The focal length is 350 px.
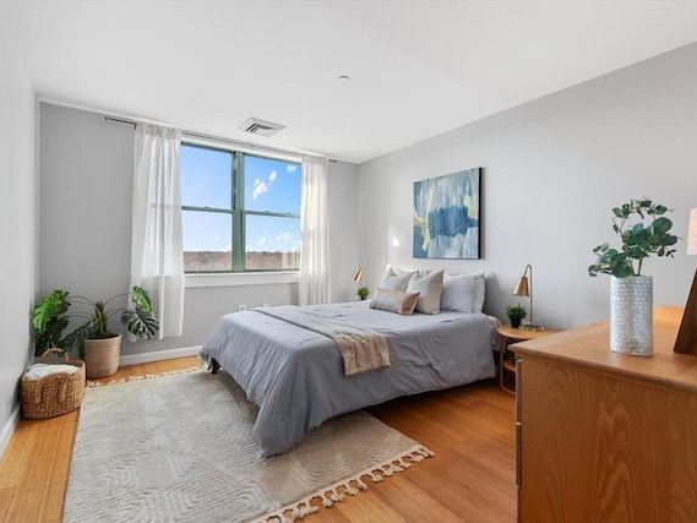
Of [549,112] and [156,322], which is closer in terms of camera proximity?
[549,112]

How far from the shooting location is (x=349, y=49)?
92.7 inches

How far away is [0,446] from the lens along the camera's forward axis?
197 centimetres

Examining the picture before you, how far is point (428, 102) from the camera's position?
3171 millimetres

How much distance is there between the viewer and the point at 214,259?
167 inches

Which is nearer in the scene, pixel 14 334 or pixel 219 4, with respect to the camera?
pixel 219 4

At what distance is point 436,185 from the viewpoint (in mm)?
3977

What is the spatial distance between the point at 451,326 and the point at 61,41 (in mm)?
3391

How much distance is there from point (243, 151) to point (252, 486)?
3665mm

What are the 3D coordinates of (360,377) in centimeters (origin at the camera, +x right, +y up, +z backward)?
(8, -76, -229)

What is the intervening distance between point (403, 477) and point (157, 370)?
2.71 meters

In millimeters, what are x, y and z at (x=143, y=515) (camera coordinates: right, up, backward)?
(-886, -1099, -1526)

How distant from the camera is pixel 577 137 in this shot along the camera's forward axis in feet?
9.29

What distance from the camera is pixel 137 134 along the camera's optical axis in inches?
142

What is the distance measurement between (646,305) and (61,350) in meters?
3.79

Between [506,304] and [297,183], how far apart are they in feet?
10.1

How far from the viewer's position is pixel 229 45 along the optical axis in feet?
7.61

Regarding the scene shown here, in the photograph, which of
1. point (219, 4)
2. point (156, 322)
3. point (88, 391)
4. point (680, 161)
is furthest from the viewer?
point (156, 322)

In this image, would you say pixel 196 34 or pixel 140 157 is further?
pixel 140 157

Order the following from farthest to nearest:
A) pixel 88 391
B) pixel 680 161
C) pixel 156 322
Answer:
1. pixel 156 322
2. pixel 88 391
3. pixel 680 161

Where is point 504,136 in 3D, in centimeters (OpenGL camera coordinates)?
(150, 120, -336)

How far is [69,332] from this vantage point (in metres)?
3.36

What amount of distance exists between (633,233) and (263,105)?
3074 millimetres
